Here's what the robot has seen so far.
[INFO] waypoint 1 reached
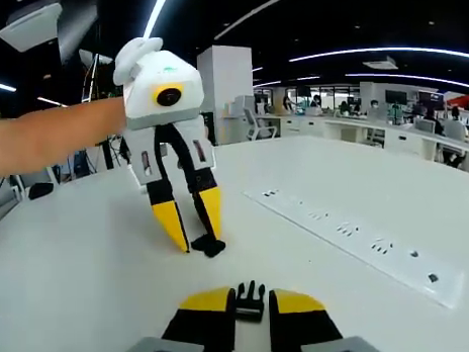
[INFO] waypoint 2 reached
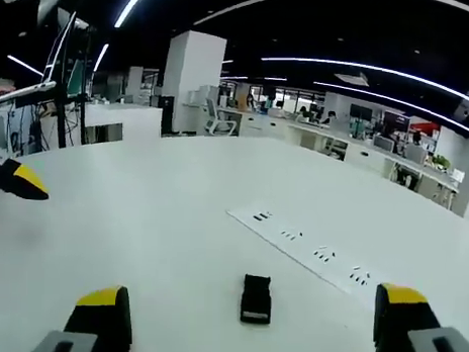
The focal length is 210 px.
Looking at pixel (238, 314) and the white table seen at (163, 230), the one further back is the white table seen at (163, 230).
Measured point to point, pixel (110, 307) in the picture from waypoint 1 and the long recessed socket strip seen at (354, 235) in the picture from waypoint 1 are 0.23 m apart.
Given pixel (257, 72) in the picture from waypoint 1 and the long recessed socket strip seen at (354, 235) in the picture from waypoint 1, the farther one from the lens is pixel (257, 72) in the picture from waypoint 1.
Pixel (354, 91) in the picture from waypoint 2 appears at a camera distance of 4.37 m.
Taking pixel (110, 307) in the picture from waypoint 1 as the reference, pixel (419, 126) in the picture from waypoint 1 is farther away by 2.37 m.
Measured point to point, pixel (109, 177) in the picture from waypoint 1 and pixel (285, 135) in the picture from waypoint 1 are 2.70 m apart.
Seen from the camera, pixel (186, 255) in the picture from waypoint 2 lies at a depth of 0.16 m.
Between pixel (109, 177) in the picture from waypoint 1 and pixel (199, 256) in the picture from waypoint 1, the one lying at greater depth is pixel (109, 177) in the picture from waypoint 1.
